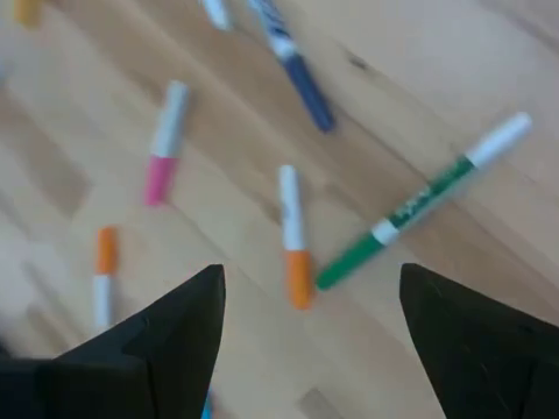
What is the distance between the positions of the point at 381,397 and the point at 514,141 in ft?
0.517

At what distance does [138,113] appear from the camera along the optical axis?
0.873 ft

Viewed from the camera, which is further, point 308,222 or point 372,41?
point 308,222

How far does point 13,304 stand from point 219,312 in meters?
0.370

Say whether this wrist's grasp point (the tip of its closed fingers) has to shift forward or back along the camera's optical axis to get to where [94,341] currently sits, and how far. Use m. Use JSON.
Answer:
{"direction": "back", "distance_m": 0.045}

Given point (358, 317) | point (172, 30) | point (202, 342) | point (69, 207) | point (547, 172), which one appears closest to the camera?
point (202, 342)

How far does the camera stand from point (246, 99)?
23.0 centimetres

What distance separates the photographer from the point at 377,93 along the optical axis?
0.198 m

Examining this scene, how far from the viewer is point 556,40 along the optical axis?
16.4cm

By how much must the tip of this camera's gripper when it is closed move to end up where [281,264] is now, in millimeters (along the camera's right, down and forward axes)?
(-8, 15, 127)

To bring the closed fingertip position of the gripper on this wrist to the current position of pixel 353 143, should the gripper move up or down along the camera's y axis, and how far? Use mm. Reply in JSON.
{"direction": "up", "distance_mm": 55}

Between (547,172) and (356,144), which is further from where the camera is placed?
(356,144)

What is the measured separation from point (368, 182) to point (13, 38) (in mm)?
315

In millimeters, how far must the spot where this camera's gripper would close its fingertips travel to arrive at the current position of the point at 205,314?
36

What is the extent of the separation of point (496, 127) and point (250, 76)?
0.135m

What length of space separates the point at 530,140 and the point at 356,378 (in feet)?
0.523

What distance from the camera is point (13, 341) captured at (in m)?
0.375

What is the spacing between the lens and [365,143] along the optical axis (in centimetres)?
20.4

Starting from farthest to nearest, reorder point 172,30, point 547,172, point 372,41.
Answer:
point 172,30 > point 372,41 > point 547,172

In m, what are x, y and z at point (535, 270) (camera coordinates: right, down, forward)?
(0.122, 0.029, 0.180)

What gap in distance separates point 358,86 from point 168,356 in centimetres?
17.5

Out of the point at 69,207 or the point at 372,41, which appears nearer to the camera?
the point at 372,41

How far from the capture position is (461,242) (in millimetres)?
192

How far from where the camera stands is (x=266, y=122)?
0.226 meters

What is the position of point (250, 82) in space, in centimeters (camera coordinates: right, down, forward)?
(-1.7, -7.6, 22.7)

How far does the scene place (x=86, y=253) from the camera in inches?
12.20

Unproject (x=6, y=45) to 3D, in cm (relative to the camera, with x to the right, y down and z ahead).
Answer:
(-23.1, -13.8, 31.4)
